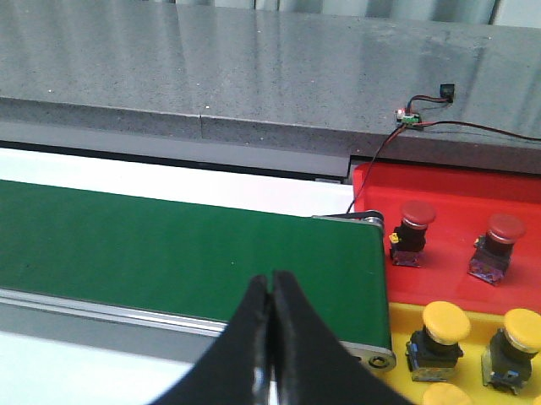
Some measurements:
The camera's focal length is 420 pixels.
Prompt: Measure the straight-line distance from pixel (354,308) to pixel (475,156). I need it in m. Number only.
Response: 0.320

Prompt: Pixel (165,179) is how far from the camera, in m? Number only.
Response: 0.631

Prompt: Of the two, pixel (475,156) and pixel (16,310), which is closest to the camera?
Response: pixel (16,310)

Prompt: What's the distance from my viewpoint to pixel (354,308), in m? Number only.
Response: 0.362

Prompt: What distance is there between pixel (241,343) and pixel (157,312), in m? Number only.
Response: 0.301

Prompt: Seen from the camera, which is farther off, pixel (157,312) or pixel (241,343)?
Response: pixel (157,312)

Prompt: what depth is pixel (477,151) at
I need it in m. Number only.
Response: 0.555

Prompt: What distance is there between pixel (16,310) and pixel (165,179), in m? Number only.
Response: 0.285

